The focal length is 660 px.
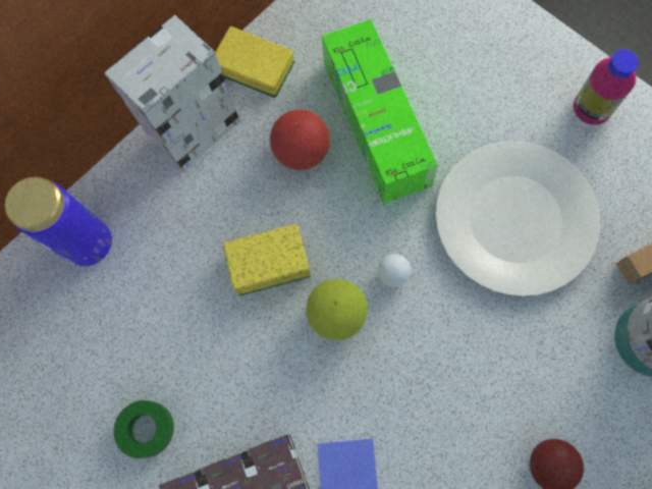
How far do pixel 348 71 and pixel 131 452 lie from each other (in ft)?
1.673

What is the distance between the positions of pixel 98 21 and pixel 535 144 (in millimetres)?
570

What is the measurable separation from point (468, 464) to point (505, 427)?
0.060 m

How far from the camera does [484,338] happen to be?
78.1 centimetres

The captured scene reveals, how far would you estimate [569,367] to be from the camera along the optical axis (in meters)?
0.767

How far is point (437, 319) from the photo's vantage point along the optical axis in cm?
79.0

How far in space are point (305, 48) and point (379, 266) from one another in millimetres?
329

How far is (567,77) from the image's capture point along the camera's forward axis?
0.873m

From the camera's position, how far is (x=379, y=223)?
828 millimetres

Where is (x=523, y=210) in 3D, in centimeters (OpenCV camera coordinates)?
(24.6, -4.3, 81.9)

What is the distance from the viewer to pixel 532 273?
790mm

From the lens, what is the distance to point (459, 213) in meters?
0.817

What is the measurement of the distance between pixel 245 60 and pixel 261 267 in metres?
0.282

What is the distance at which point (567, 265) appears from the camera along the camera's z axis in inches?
31.02

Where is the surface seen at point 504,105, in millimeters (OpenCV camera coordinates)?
(235, -183, 866)

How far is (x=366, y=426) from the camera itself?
76.0 cm

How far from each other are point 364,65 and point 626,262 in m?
0.393

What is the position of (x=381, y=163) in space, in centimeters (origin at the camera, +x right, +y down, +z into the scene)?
(6.5, -9.5, 77.8)
